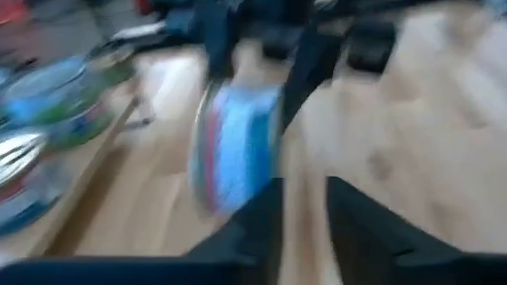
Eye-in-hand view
* **TCP to the can at pixel <11, 184> along tool axis:** 11.3 cm
* **the can at pixel <11, 184> L/R:** left
